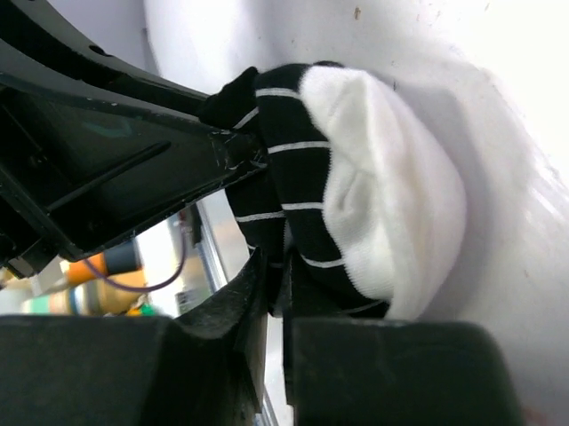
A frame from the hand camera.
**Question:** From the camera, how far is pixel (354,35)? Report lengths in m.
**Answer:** 0.10

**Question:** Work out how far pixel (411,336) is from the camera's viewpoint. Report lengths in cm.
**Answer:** 3

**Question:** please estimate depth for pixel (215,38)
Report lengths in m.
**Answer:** 0.22

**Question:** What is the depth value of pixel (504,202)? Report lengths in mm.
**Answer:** 66

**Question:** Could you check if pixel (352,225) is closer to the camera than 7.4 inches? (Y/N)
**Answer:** Y.

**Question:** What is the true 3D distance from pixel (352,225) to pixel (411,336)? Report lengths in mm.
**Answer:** 55

